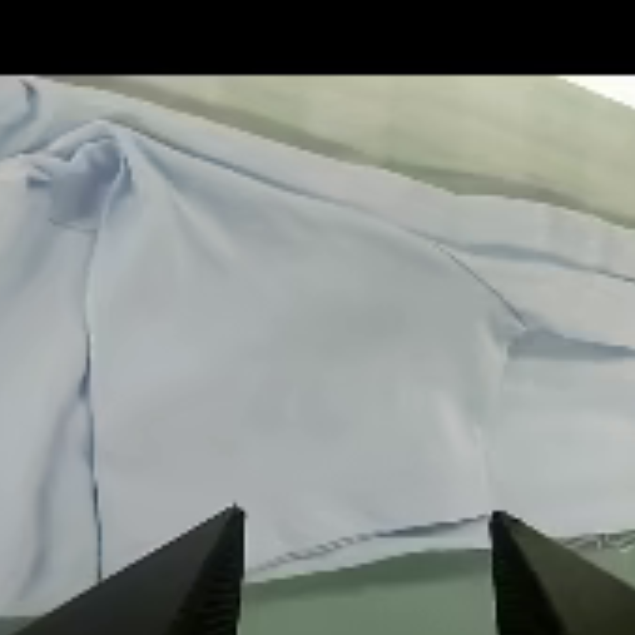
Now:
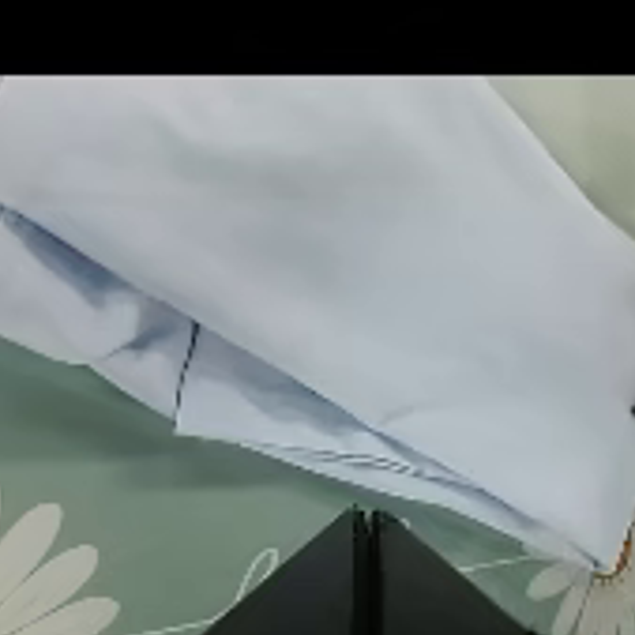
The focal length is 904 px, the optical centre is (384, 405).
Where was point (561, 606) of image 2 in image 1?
out of view
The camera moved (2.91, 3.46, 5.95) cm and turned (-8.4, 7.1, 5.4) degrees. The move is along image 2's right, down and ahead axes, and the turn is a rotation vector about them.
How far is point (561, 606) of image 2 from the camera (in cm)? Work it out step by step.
In image 1: out of view, so can't triangulate
Depth by eye ≈ 42.6 cm
